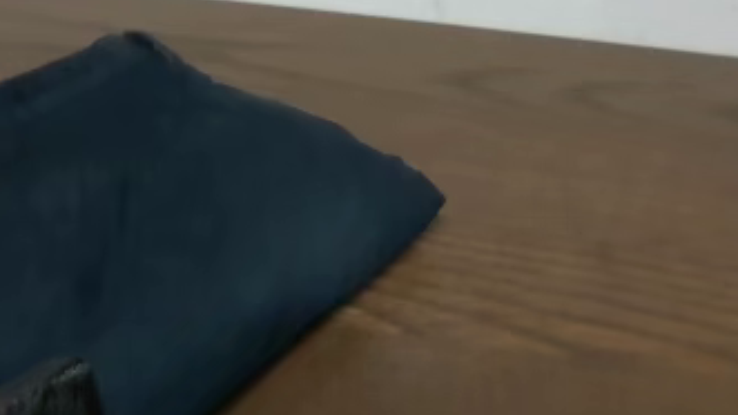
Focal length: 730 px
1. Guess how far the stitched blue fabric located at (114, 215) is from the lens.
30.7 centimetres
2. left or right to line up w/ the stitched blue fabric?
Left
